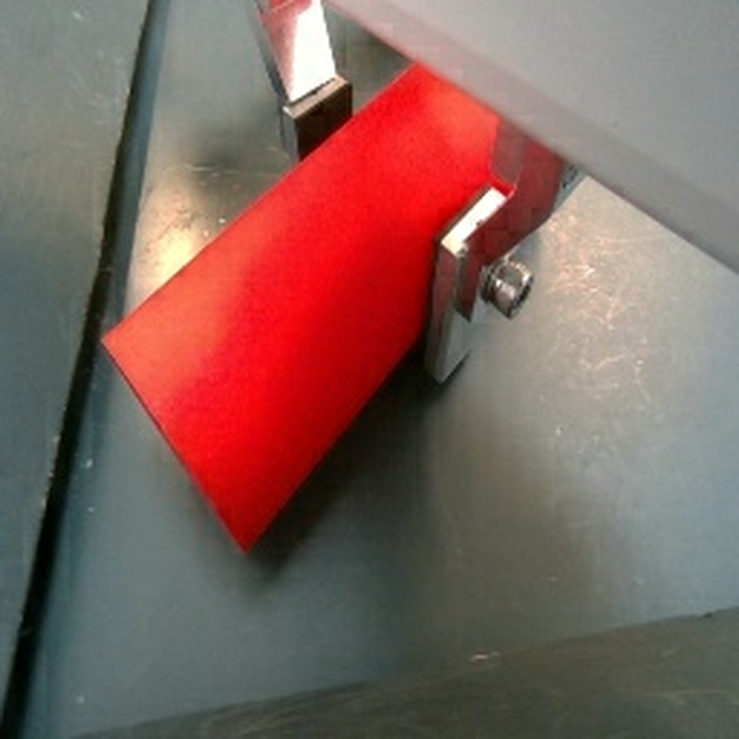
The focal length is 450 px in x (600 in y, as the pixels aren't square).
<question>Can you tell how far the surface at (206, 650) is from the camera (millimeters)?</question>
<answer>It's about 111 mm away.</answer>
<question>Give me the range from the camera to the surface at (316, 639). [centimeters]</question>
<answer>Depth: 11.1 cm.</answer>
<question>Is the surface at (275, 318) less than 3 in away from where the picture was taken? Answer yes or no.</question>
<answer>no</answer>
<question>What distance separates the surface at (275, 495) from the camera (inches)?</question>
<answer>4.5 in.</answer>
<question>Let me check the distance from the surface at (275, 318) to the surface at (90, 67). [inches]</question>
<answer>My estimate is 5.9 in.</answer>
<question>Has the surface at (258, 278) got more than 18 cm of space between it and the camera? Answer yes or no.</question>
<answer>no</answer>
